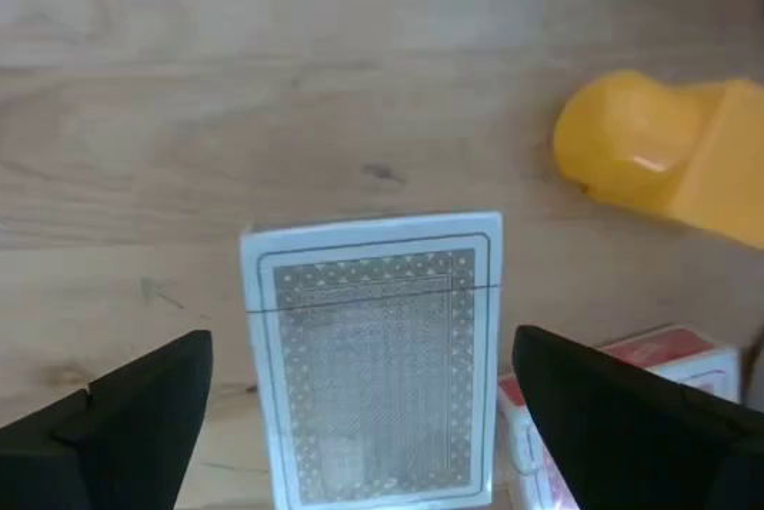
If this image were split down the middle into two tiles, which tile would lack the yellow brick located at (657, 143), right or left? Left.
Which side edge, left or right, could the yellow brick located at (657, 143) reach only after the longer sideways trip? Left.
